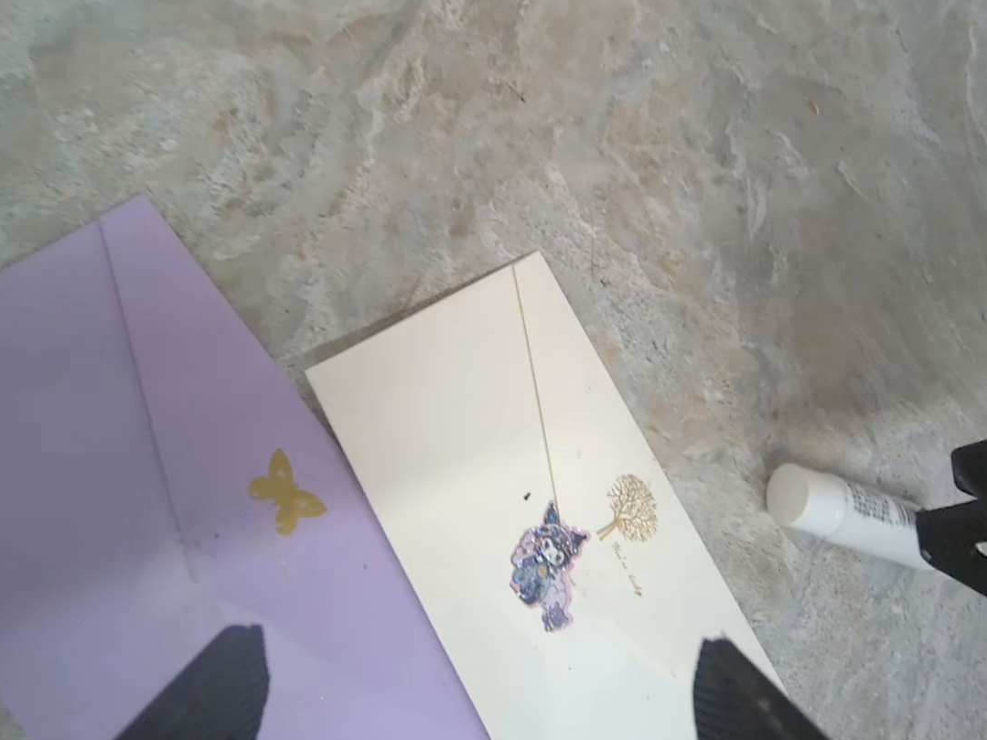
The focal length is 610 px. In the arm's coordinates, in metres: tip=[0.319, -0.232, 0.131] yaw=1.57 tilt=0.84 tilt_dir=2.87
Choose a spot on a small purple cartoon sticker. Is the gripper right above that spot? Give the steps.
Small purple cartoon sticker: pixel (542, 556)
Spot straight below the gripper: (363, 593)
Error right in the picture: about 0.065 m
Error up in the picture: about 0.009 m
Picture right, in the arm's axes = (cos(yaw), sin(yaw)) = (cos(1.57), sin(1.57)) = (0.001, 1.000)
Picture up, in the arm's axes = (-sin(yaw), cos(yaw)) = (-1.000, 0.001)
Move = error right * picture right + error up * picture up = 0.065 * (0.001, 1.000) + 0.009 * (-1.000, 0.001) = (-0.009, 0.065) m
Goal = tip + move = (0.319, -0.232) + (-0.009, 0.065) = (0.310, -0.167) m
Distance to move = sqrt((-0.009)^2 + 0.065^2) = 0.066 m
Lined up (within 0.02 m)? 0.066 >= 0.02, so no
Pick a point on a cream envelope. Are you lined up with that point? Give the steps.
Cream envelope: pixel (445, 396)
Spot straight below the gripper: (363, 593)
Error right in the picture: about 0.027 m
Error up in the picture: about 0.063 m
Picture right, in the arm's axes = (cos(yaw), sin(yaw)) = (cos(1.57), sin(1.57)) = (0.001, 1.000)
Picture up, in the arm's axes = (-sin(yaw), cos(yaw)) = (-1.000, 0.001)
Move = error right * picture right + error up * picture up = 0.027 * (0.001, 1.000) + 0.063 * (-1.000, 0.001) = (-0.063, 0.027) m
Goal = tip + move = (0.319, -0.232) + (-0.063, 0.027) = (0.256, -0.205) m
Distance to move = sqrt((-0.063)^2 + 0.027^2) = 0.069 m
Lined up (within 0.02 m)? 0.069 >= 0.02, so no
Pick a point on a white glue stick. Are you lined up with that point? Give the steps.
White glue stick: pixel (860, 518)
Spot straight below the gripper: (363, 593)
Error right in the picture: about 0.204 m
Error up in the picture: about 0.021 m
Picture right, in the arm's axes = (cos(yaw), sin(yaw)) = (cos(1.57), sin(1.57)) = (0.001, 1.000)
Picture up, in the arm's axes = (-sin(yaw), cos(yaw)) = (-1.000, 0.001)
Move = error right * picture right + error up * picture up = 0.204 * (0.001, 1.000) + 0.021 * (-1.000, 0.001) = (-0.021, 0.204) m
Goal = tip + move = (0.319, -0.232) + (-0.021, 0.204) = (0.298, -0.028) m
Distance to move = sqrt((-0.021)^2 + 0.204^2) = 0.205 m
Lined up (within 0.02 m)? 0.205 >= 0.02, so no
